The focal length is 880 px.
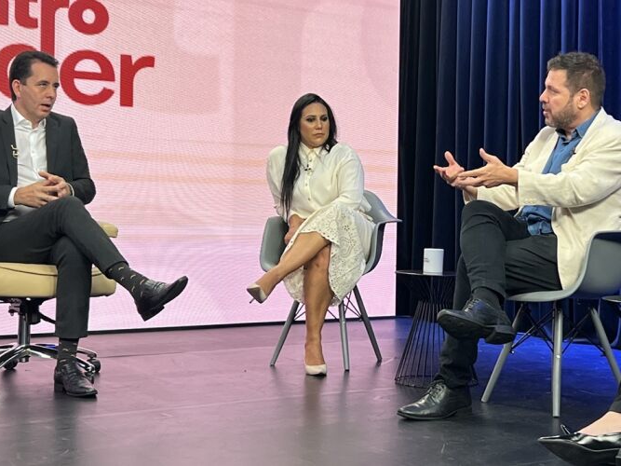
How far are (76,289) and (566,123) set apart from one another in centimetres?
167

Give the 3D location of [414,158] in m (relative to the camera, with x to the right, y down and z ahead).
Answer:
(0.69, -0.49, 5.81)

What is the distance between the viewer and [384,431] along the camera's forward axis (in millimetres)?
2359

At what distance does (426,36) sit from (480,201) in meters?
3.22

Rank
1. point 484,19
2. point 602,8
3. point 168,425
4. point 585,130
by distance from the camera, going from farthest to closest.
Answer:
1. point 484,19
2. point 602,8
3. point 585,130
4. point 168,425

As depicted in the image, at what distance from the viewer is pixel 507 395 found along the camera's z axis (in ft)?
9.77

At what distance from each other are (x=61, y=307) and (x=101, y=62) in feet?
6.91

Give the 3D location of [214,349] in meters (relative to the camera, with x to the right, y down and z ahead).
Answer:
(-0.44, 0.54, 4.04)

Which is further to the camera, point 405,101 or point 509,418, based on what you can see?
point 405,101

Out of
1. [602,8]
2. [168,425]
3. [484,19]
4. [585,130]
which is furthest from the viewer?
[484,19]

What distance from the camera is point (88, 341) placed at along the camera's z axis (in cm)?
424

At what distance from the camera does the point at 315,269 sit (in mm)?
3410

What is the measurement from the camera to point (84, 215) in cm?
289

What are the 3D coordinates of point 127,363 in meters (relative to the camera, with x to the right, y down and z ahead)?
(-0.75, 0.53, 3.56)

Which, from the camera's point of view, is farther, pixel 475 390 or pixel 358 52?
pixel 358 52

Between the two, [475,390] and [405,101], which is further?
[405,101]

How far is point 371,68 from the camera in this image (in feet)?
17.9

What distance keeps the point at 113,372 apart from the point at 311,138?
1249mm

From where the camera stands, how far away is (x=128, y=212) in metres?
4.63

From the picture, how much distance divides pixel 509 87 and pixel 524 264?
97.2 inches

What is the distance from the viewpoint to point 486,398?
2828 millimetres

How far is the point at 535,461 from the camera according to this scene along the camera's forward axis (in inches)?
81.6

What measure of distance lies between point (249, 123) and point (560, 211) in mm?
2585
